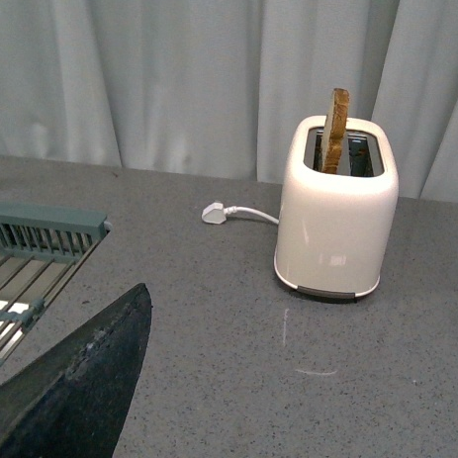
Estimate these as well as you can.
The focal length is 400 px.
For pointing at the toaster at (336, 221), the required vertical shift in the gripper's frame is down.
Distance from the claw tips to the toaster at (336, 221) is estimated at 32.4 cm.
